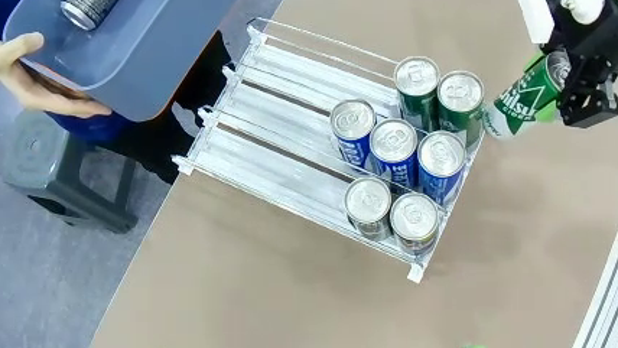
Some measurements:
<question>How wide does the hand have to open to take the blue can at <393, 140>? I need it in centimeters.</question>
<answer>4.5 centimeters.</answer>
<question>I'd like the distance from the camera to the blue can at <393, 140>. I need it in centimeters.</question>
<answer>55.3 centimeters.</answer>
